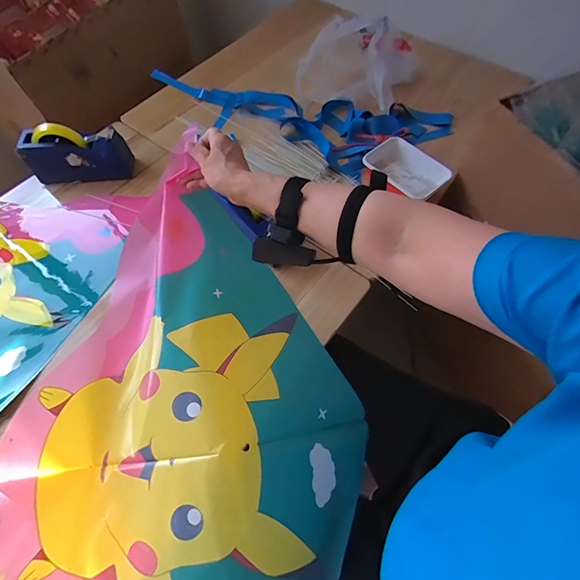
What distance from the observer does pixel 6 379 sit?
0.586m

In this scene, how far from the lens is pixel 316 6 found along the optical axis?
1188 mm

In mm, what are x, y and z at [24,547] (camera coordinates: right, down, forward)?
(-283, 274, 372)

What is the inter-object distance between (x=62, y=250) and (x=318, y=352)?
58.1 centimetres

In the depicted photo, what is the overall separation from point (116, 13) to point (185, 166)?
913 mm

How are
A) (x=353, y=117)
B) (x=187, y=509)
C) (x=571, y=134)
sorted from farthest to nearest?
(x=353, y=117) → (x=571, y=134) → (x=187, y=509)

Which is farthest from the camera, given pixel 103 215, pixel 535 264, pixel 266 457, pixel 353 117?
pixel 353 117

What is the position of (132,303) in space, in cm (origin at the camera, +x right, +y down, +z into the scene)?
(-22.0, 1.9, 48.8)

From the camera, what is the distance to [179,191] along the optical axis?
1.648ft

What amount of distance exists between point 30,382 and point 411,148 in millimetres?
875

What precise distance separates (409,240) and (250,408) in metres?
0.276

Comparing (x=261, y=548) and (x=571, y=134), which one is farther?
(x=571, y=134)

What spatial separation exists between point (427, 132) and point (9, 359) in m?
1.030

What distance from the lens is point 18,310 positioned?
25.61 inches

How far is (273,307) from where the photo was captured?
0.497 metres

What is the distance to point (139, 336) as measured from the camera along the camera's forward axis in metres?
0.478

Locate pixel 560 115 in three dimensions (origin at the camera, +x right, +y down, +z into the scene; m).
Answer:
(0.456, -0.293, 0.589)

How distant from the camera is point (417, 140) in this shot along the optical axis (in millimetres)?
887

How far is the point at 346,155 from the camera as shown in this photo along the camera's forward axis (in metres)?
0.841

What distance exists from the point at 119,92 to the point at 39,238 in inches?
25.38

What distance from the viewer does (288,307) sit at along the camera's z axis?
0.509 metres

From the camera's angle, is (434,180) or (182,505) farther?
(434,180)
